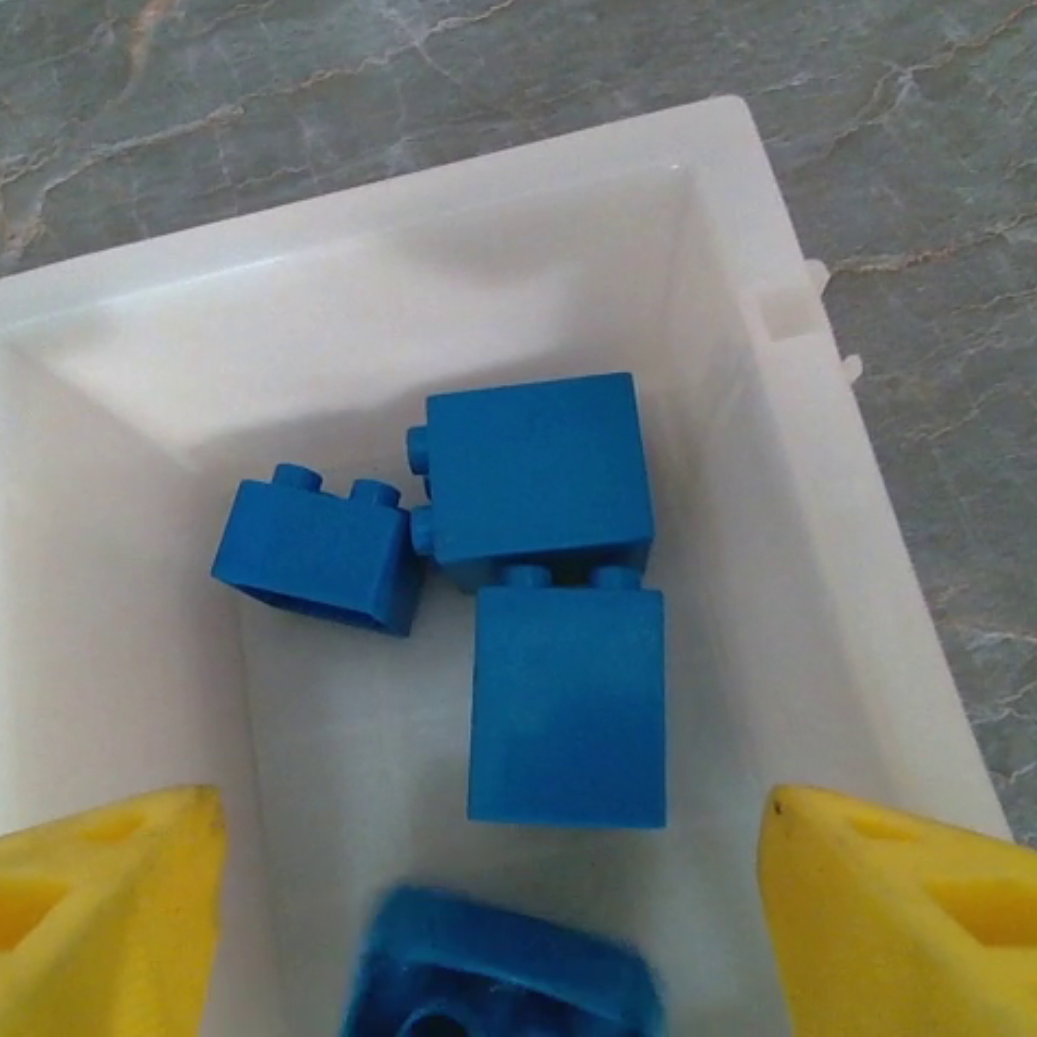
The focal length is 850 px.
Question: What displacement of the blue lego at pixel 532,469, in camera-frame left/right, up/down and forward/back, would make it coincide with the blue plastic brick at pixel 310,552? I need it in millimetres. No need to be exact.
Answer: Left 40 mm; down 15 mm; forward 3 mm.

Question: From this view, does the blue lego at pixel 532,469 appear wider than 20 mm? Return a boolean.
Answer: True

